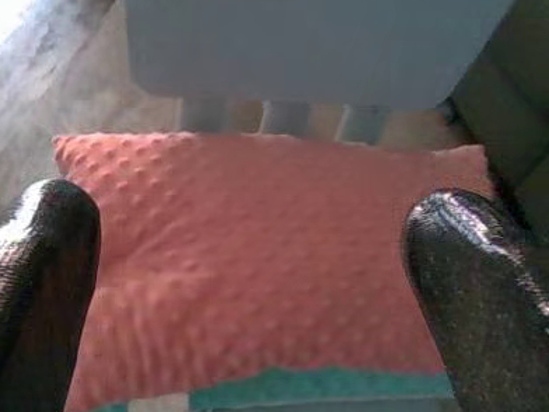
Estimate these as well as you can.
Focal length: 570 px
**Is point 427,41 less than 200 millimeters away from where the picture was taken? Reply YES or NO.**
NO

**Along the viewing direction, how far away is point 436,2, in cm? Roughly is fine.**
52 centimeters

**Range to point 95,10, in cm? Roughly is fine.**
131 centimeters

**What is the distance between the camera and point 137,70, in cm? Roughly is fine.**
49 centimeters

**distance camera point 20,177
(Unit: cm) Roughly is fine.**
97 centimeters

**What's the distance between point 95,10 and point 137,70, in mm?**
934 millimeters

